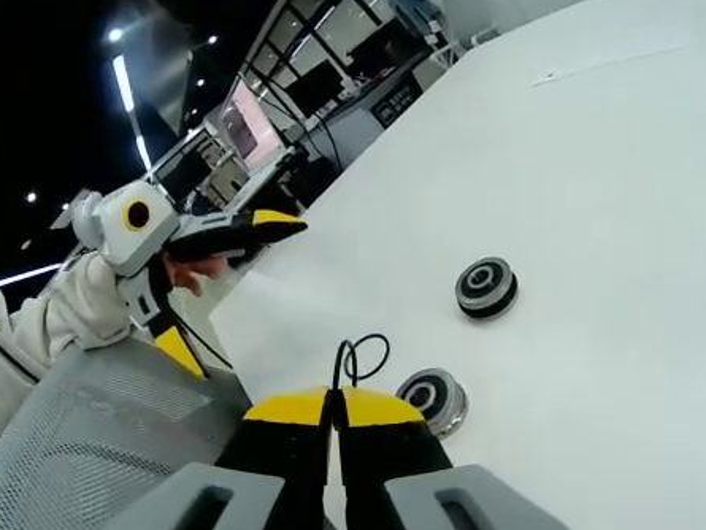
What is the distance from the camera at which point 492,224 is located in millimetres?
276

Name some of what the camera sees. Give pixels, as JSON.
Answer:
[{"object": "black rubber ring", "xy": [362, 357]}]

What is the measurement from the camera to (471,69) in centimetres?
73.1

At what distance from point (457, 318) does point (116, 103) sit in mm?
4297

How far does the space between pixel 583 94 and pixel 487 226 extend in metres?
0.236

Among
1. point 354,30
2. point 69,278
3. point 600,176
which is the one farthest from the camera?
point 354,30

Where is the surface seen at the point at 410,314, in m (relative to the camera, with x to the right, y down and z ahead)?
(0.046, 0.041, 0.268)

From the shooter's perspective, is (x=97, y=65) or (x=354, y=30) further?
(x=354, y=30)

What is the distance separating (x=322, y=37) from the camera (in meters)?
3.662

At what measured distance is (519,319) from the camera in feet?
0.629

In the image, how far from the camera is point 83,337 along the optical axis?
0.257 m

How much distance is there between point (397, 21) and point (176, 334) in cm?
331.9

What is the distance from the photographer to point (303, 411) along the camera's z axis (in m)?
0.086

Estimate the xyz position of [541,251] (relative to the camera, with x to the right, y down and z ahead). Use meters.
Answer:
(0.136, -0.006, 0.215)

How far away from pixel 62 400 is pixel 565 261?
402 millimetres

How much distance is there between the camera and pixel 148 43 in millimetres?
591

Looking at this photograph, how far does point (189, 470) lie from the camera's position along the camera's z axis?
5.3 centimetres

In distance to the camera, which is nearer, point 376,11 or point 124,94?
point 124,94
